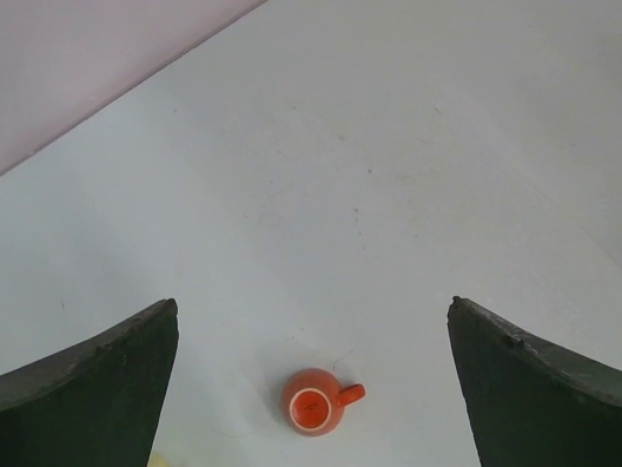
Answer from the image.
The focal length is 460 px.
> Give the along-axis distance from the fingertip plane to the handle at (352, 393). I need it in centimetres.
9.7
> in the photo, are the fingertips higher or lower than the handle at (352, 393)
higher
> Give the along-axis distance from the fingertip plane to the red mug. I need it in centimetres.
8.0
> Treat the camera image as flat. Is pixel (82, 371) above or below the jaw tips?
below
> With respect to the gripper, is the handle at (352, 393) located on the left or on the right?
right
